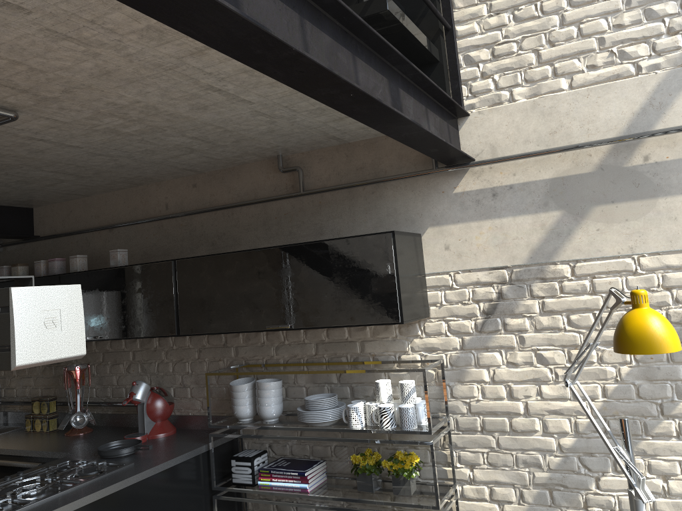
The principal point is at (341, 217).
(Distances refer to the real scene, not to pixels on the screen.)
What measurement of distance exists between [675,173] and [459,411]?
4.78 ft

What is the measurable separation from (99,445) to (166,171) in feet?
5.31

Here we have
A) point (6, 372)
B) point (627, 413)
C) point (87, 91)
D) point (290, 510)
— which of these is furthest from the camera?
point (6, 372)

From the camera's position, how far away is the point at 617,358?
257 cm

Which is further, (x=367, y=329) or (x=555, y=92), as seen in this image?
(x=367, y=329)

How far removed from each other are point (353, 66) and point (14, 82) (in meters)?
1.14

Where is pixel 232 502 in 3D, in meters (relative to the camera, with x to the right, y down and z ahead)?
(-0.61, 1.59, 3.29)

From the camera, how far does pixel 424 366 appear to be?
2935 millimetres

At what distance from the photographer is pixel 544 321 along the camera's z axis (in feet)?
8.92

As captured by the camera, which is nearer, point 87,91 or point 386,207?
point 87,91

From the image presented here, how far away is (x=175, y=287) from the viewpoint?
3.22 metres

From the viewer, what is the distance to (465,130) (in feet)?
9.65

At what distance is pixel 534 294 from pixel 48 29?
2222 mm

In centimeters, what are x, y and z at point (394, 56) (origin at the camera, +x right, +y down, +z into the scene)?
(19, -57, 207)

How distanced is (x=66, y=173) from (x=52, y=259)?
27.9 inches

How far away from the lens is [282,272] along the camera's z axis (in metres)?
2.92

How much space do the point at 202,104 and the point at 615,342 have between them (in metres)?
1.75

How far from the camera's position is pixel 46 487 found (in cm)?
263

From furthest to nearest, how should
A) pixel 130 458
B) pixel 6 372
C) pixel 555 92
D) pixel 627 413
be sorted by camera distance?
1. pixel 6 372
2. pixel 130 458
3. pixel 555 92
4. pixel 627 413

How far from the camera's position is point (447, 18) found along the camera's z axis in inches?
117

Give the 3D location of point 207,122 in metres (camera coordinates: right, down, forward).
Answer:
(-0.60, -0.42, 2.63)

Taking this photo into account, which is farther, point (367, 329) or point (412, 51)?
point (367, 329)

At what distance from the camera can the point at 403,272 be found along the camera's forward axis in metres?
2.71
